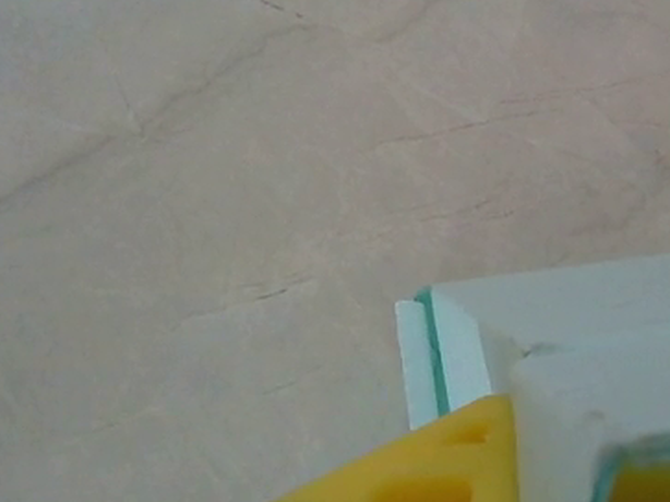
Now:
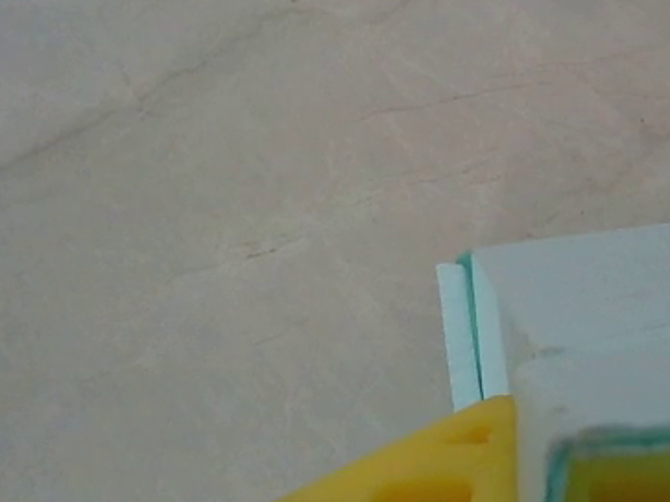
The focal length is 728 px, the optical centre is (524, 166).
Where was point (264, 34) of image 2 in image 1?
[269, 52]
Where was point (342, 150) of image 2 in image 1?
[352, 182]
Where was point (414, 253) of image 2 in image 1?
[427, 294]
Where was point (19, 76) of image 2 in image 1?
[13, 97]
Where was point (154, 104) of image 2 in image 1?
[156, 129]
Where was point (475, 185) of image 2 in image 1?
[488, 221]
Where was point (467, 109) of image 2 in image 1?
[479, 138]
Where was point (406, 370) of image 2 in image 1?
[421, 419]
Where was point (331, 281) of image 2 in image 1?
[343, 324]
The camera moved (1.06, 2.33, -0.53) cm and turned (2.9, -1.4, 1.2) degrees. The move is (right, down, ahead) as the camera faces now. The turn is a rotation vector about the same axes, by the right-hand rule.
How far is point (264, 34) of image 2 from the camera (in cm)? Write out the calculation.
Same point in image 1: (269, 52)
Lens distortion: small
Without the rotation = (269, 52) rotated by (-2.9, 1.4, -1.2) degrees = (288, 95)
Disparity in y = 95 - 34 = 61 px
Pixels from centre = 95 - 166 = -71 px
Depth = (focal length * move down - pixels from centre * move ahead) / disparity = (728 * 2.33 - (-71) * (-0.53)) / 61 = (1696.24 - 37.63) / 61 = 1658.61 / 61 = 27.2 cm
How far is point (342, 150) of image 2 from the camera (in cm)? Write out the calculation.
Same point in image 1: (352, 182)
Lens distortion: small
Without the rotation = (352, 182) rotated by (-2.9, 1.4, -1.2) degrees = (371, 222)
Disparity in y = 222 - 150 = 72 px
Pixels from centre = 222 - 166 = 56 px
Depth = (focal length * move down - pixels from centre * move ahead) / disparity = (728 * 2.33 - 56 * (-0.53)) / 72 = (1696.24 - (-29.68)) / 72 = 1725.92 / 72 = 24.0 cm
